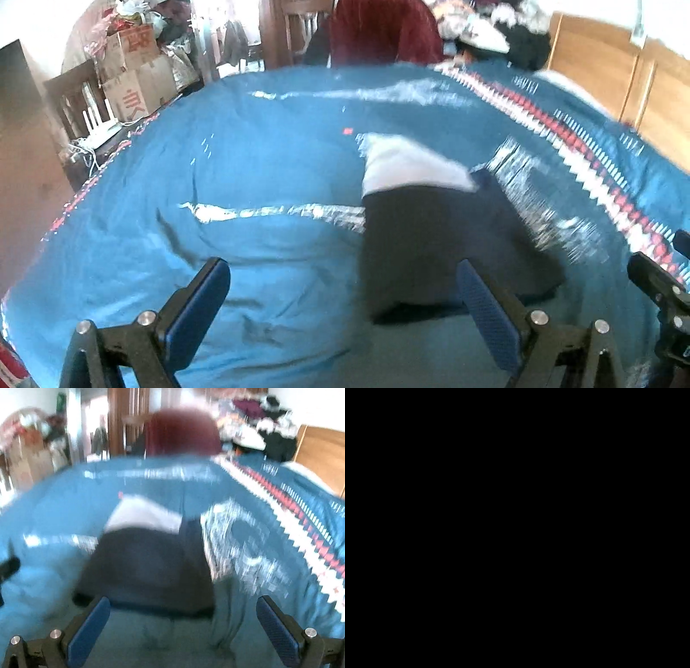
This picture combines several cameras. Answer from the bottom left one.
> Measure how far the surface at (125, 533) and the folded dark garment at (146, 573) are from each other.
approximately 13.3 cm
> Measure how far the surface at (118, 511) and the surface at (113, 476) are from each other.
approximately 44.1 cm
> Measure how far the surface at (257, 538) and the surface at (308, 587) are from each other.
approximately 17.8 cm
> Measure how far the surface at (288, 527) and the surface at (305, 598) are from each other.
approximately 27.4 cm
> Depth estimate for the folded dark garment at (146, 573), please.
approximately 30.5 cm
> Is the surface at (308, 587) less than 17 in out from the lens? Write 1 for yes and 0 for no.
1
